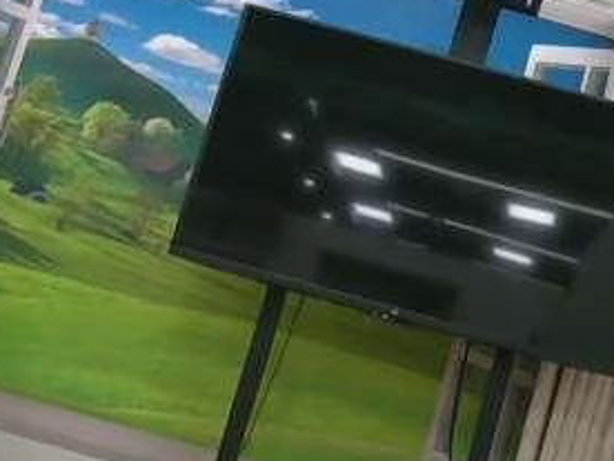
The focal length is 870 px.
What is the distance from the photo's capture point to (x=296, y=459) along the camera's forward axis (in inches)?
76.44

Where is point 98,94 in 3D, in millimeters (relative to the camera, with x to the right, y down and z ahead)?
(-485, -311, 2171)

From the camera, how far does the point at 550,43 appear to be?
2.151 meters

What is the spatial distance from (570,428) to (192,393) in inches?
33.35

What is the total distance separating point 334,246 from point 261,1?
0.720 m

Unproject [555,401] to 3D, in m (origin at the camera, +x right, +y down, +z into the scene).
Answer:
(0.533, 0.367, 1.811)

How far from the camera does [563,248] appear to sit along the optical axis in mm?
1752

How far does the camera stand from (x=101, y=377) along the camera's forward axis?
200.9cm

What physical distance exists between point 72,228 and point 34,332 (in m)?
0.256

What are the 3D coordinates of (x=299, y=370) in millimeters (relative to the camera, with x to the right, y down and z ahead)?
(-17, 323, 1990)

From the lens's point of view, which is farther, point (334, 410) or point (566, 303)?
point (334, 410)

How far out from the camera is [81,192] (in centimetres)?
211.6

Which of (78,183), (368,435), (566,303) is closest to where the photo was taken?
(566,303)

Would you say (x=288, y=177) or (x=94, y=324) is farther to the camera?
(x=94, y=324)

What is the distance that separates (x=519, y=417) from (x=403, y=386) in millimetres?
272

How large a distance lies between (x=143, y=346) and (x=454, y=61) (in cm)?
93.3

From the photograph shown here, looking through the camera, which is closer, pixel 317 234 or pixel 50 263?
pixel 317 234

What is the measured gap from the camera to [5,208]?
2.115 metres

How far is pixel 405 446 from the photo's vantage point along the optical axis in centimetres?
193.6

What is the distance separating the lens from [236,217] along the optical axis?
1.827 metres

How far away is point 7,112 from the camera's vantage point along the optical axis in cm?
217.0

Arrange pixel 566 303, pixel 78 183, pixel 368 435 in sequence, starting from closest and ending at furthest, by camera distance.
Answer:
1. pixel 566 303
2. pixel 368 435
3. pixel 78 183

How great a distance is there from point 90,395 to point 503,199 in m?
1.019
